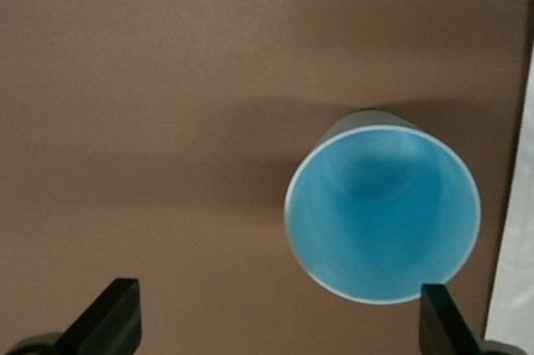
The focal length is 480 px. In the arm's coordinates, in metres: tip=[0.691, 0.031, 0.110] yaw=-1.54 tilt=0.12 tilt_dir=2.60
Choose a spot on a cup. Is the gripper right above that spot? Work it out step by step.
Cup: at (381, 213)
Going straight down, the gripper lands at: (289, 265)
Gap right in the picture ≈ 0.042 m
Gap up in the picture ≈ -0.006 m (measured parallel to the ground, though from here the point appears above the landing spot)
Picture right, in the arm's axes = (cos(yaw), sin(yaw)) = (cos(-1.54), sin(-1.54)) = (0.031, -1.000)
Picture up, in the arm's axes = (-sin(yaw), cos(yaw)) = (1.000, 0.031)
Move = gap right × picture right + gap up × picture up = 0.042 × (0.031, -1.000) + (-0.006) × (1.000, 0.031) = (-0.005, -0.042) m
Goal = tip + move = (0.691, 0.031) + (-0.005, -0.042) = (0.686, -0.011) m
Length of the move = √((-0.005)² + (-0.042)²) = 0.042 m
Lined up (within 0.02 m)? 0.042 ≥ 0.02, so no
